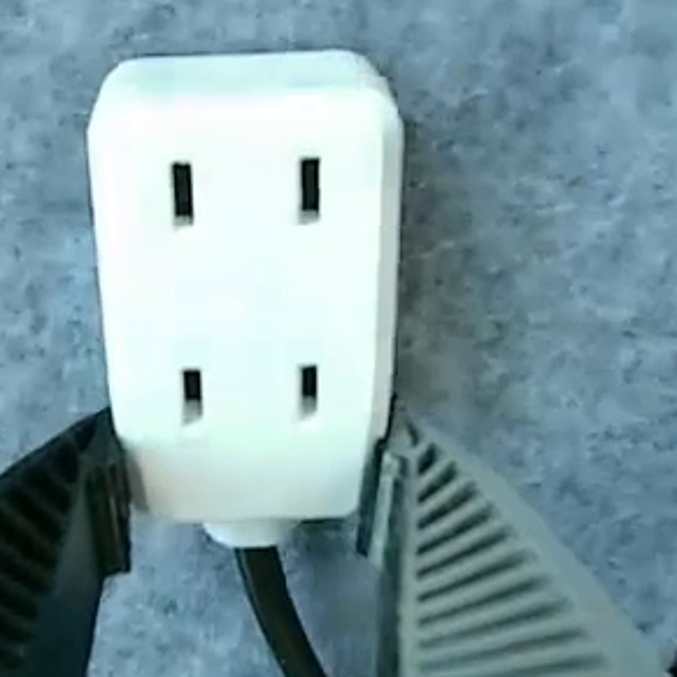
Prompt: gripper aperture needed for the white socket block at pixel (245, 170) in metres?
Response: 0.032 metres

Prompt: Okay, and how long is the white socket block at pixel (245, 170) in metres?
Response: 0.059 metres

